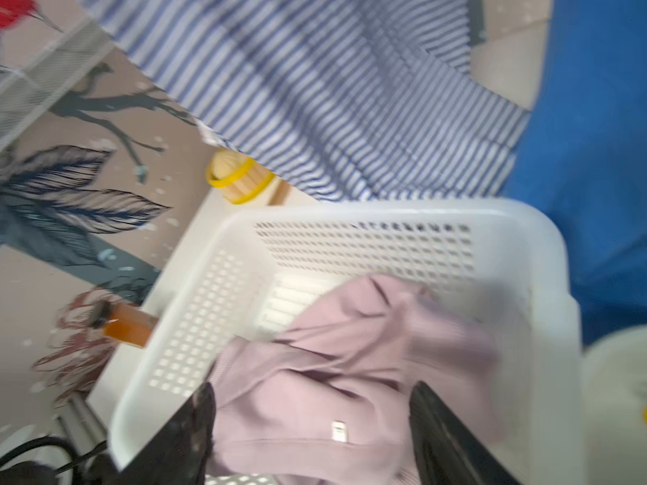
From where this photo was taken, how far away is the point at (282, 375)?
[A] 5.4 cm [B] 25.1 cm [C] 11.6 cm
[B] 25.1 cm
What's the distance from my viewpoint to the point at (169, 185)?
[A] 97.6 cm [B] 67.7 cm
[B] 67.7 cm
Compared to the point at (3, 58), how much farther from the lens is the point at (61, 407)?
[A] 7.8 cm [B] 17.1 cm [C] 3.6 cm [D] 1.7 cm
[A] 7.8 cm
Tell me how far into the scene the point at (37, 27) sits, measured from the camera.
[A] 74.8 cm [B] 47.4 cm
[B] 47.4 cm
